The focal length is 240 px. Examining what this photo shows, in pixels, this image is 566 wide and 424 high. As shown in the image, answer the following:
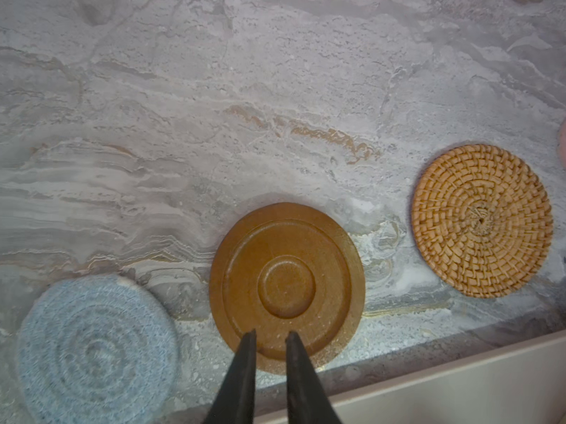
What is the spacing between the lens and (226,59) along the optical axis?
0.18 m

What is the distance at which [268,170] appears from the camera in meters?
0.18

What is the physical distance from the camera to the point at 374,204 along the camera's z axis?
7.30 inches

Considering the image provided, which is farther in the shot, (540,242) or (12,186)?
(540,242)

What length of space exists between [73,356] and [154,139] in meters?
0.15

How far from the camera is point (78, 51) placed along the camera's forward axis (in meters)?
0.17

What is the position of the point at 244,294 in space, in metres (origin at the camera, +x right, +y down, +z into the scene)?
(-0.027, 0.054, 0.167)

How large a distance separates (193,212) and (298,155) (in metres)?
0.09

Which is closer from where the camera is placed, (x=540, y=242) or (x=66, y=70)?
(x=66, y=70)

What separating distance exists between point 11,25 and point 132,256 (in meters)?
0.19

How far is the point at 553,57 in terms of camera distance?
20.5 centimetres

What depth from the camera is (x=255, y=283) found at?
0.17 m

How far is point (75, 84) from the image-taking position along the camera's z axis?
17.0cm

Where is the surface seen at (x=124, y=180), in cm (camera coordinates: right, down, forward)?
(-11.8, -2.2, 17.0)

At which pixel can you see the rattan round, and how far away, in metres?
(481, 220), 0.189 metres

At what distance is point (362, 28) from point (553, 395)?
295 mm

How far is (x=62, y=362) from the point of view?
0.16 m

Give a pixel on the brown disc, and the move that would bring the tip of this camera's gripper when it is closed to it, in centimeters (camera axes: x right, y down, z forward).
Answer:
(287, 286), offset (0.8, 0.1, 7.9)
